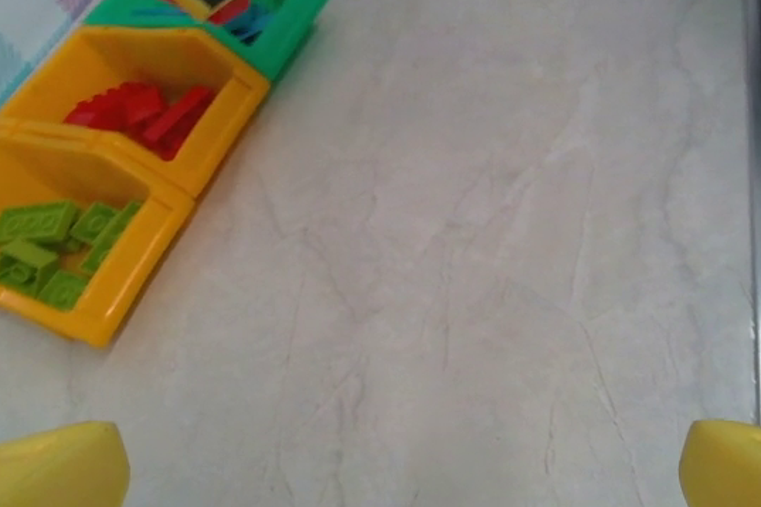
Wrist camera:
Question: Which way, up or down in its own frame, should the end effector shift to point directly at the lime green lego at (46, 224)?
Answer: down

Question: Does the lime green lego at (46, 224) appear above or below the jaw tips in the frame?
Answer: above

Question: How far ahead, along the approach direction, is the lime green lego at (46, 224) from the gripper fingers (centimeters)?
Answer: 31.5

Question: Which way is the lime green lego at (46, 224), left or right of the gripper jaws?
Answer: left

